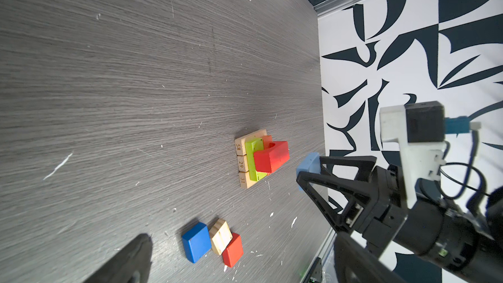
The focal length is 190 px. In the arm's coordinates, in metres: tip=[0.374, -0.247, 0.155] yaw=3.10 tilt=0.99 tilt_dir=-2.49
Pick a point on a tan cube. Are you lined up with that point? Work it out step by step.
Tan cube: pixel (219, 233)
Spot straight below the gripper: (130, 203)
Error right in the picture ≈ 0.110 m
Error up in the picture ≈ -0.053 m
Picture right, in the arm's axes = (cos(yaw), sin(yaw)) = (cos(3.10), sin(3.10)) = (-0.999, 0.042)
Picture up, in the arm's axes = (-sin(yaw), cos(yaw)) = (-0.042, -0.999)
Move = error right × picture right + error up × picture up = 0.110 × (-0.999, 0.042) + (-0.053) × (-0.042, -0.999) = (-0.108, 0.058) m
Goal = tip + move = (0.374, -0.247) + (-0.108, 0.058) = (0.266, -0.189) m
Length of the move = √((-0.108)² + 0.058²) = 0.123 m
Lined up (within 0.02 m)? 0.123 ≥ 0.02, so no
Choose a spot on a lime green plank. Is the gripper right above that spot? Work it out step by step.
Lime green plank: pixel (255, 145)
Spot straight below the gripper: (130, 203)
Error right in the picture ≈ 0.166 m
Error up in the picture ≈ 0.059 m
Picture right, in the arm's axes = (cos(yaw), sin(yaw)) = (cos(3.10), sin(3.10)) = (-0.999, 0.042)
Picture up, in the arm's axes = (-sin(yaw), cos(yaw)) = (-0.042, -0.999)
Move = error right × picture right + error up × picture up = 0.166 × (-0.999, 0.042) + 0.059 × (-0.042, -0.999) = (-0.168, -0.052) m
Goal = tip + move = (0.374, -0.247) + (-0.168, -0.052) = (0.206, -0.299) m
Length of the move = √((-0.168)² + (-0.052)²) = 0.176 m
Lined up (within 0.02 m)? 0.176 ≥ 0.02, so no
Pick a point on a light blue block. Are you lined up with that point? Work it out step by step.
Light blue block: pixel (309, 166)
Spot straight below the gripper: (130, 203)
Error right in the picture ≈ 0.163 m
Error up in the picture ≈ 0.030 m
Picture right, in the arm's axes = (cos(yaw), sin(yaw)) = (cos(3.10), sin(3.10)) = (-0.999, 0.042)
Picture up, in the arm's axes = (-sin(yaw), cos(yaw)) = (-0.042, -0.999)
Move = error right × picture right + error up × picture up = 0.163 × (-0.999, 0.042) + 0.030 × (-0.042, -0.999) = (-0.164, -0.023) m
Goal = tip + move = (0.374, -0.247) + (-0.164, -0.023) = (0.210, -0.270) m
Length of the move = √((-0.164)² + (-0.023)²) = 0.166 m
Lined up (within 0.02 m)? 0.166 ≥ 0.02, so no
